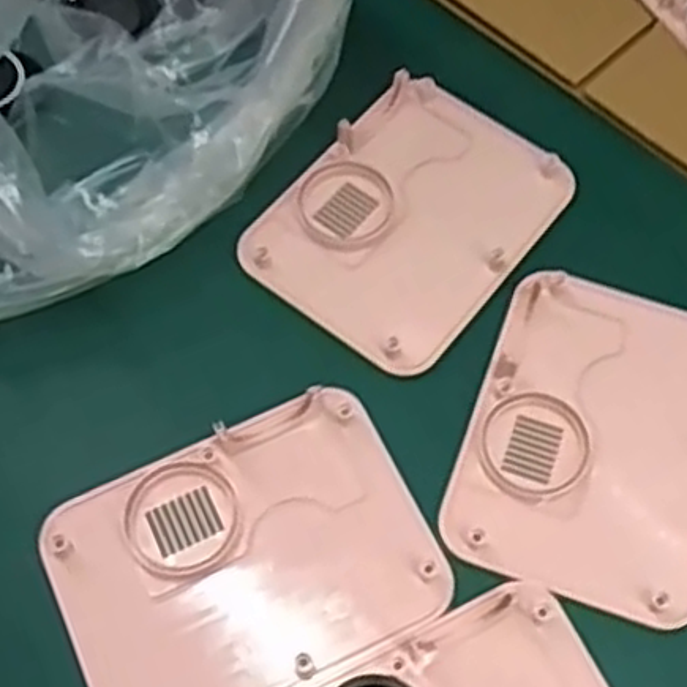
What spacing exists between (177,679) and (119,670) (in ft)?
0.065

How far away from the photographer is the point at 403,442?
38.9cm

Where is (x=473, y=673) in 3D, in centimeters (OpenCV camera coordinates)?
(4.4, 11.2, 35.0)

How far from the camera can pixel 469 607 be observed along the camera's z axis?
35.9cm

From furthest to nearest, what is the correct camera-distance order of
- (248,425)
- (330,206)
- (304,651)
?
(330,206) → (248,425) → (304,651)

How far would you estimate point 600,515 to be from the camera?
0.374 meters

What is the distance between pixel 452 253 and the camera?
1.385 feet

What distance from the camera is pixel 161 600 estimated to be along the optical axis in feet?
1.192

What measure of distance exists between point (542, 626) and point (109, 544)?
0.154 m

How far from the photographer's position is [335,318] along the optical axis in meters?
0.411

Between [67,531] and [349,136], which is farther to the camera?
[349,136]

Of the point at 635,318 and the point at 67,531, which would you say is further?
the point at 635,318

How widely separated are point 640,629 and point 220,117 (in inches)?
9.78

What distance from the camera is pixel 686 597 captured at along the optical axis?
359 millimetres

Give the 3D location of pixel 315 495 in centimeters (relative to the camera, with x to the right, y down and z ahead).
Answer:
(-1.0, 5.6, 38.1)

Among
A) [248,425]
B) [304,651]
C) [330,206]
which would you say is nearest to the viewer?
[304,651]

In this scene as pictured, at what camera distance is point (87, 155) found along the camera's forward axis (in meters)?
0.425

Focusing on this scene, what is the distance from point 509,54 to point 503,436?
196 mm

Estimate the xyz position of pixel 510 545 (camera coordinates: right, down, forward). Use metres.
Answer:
(0.060, 0.073, 0.369)

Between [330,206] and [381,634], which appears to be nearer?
[381,634]

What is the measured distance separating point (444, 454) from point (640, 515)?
7.5 cm

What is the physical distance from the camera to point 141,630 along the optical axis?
35.7 cm

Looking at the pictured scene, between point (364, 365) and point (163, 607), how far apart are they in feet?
0.382
